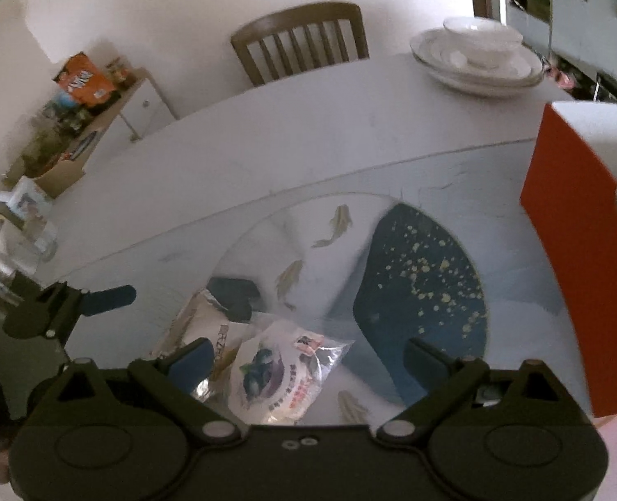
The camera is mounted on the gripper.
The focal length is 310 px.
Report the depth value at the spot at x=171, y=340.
The spot at x=171, y=340 sits about 0.220 metres away.

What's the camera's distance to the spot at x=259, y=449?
Close to 0.048 metres.

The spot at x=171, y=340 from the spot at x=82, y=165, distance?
Looks like 0.670 metres.

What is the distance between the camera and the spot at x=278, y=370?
That's 0.172 metres.

